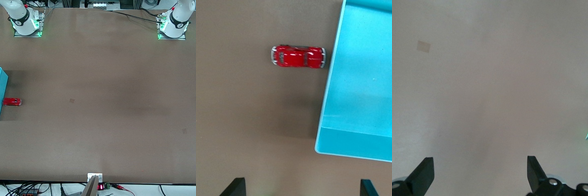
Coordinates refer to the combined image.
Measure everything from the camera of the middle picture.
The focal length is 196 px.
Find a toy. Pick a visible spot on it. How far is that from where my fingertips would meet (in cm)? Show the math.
Where the fingertips would meet: pixel (304, 184), depth ≈ 16.4 cm
Toy: pixel (298, 57), depth ≈ 40.7 cm
Ahead = object depth - fingertip depth = 40.7 - 16.4 = 24.3 cm
Right of the fingertips ≈ -2.9 cm
Down from the fingertips ≈ -17.7 cm
Distance = sqrt(ahead^2 + right^2 + down^2) = sqrt(24.3^2 + (-2.9)^2 + (-17.7)^2) = 30.2 cm
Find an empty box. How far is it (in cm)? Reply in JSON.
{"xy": [382, 67], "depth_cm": 45.4}
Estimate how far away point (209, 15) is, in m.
0.398
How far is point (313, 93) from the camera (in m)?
0.478
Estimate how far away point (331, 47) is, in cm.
43.2
